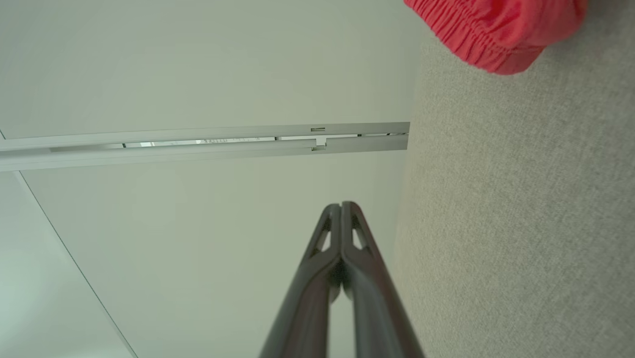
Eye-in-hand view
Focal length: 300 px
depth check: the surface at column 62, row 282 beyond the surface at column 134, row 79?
Yes
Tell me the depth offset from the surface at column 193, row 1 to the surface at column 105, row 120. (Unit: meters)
0.110
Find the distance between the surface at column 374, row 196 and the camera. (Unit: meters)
0.833
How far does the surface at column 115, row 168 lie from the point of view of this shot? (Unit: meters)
0.759
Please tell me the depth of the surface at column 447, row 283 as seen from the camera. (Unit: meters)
0.271
